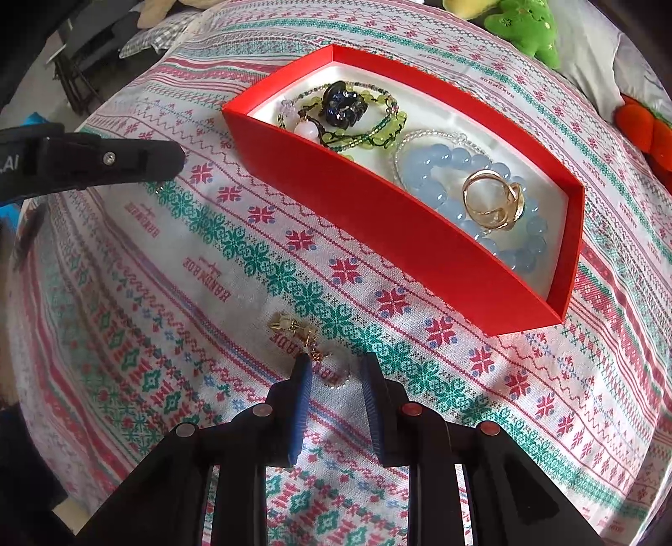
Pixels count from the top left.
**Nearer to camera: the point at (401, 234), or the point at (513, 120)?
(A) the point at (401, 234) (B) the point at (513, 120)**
(A)

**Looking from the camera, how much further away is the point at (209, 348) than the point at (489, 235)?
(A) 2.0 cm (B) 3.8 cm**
(A)

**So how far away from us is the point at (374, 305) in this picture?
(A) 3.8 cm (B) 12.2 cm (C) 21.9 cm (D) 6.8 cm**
(B)

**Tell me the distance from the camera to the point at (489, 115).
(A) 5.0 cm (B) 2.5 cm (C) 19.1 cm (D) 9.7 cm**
(D)

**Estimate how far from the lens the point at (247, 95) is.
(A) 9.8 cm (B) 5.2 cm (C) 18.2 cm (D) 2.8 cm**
(A)

